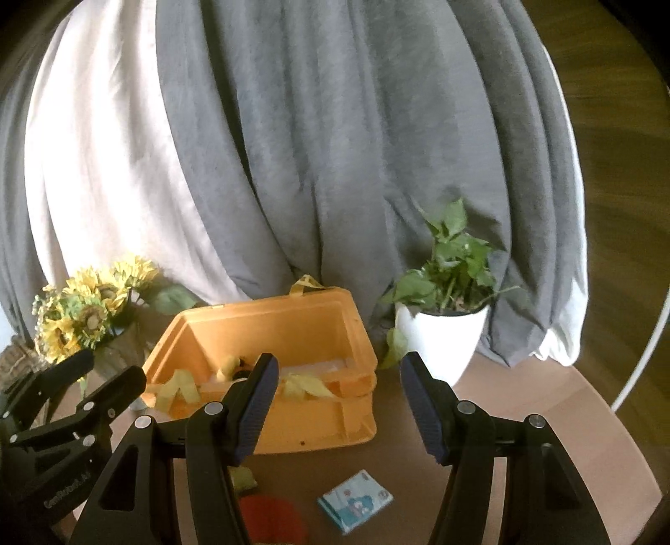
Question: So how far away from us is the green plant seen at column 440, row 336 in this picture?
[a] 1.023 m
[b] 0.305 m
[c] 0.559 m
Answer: [b]

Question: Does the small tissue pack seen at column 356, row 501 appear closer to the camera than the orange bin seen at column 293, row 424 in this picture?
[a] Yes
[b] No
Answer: [a]

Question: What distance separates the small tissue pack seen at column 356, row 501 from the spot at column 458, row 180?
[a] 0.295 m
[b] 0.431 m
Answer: [b]

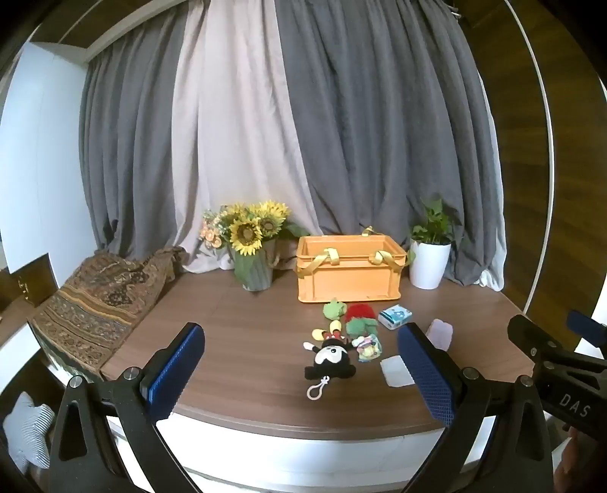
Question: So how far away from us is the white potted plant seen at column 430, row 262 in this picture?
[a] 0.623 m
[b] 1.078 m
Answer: [a]

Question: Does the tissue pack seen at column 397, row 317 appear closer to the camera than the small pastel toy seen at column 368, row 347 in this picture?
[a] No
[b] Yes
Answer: [a]

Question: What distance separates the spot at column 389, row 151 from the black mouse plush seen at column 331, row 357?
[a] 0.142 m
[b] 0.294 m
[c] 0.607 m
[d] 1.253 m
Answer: [c]

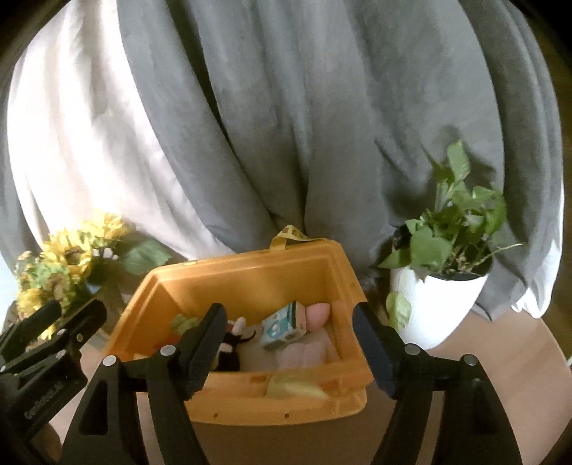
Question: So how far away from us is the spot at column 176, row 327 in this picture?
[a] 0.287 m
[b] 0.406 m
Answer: [a]

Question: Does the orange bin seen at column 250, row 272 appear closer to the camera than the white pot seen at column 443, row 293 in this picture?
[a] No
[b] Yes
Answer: [a]

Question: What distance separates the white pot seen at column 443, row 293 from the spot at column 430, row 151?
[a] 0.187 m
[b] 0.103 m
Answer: [a]

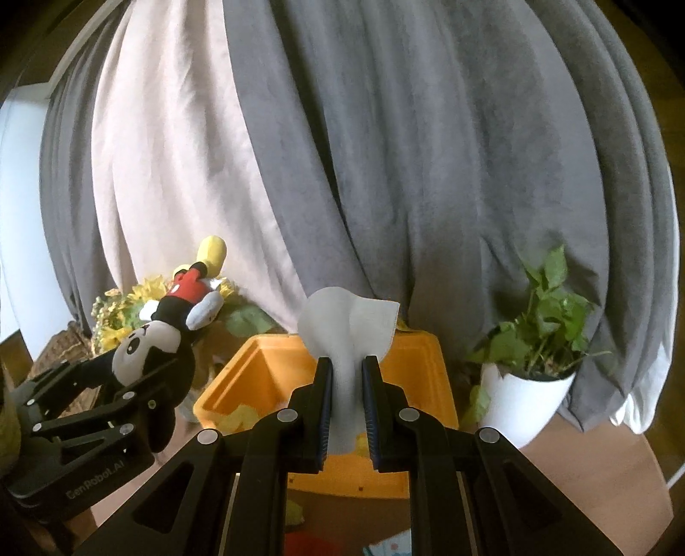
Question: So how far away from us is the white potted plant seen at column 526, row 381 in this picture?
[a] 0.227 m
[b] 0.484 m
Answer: [a]

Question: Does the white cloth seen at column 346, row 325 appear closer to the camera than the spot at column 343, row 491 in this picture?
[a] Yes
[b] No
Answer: [a]

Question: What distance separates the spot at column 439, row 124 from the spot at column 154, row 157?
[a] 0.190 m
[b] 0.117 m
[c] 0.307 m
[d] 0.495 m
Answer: [d]

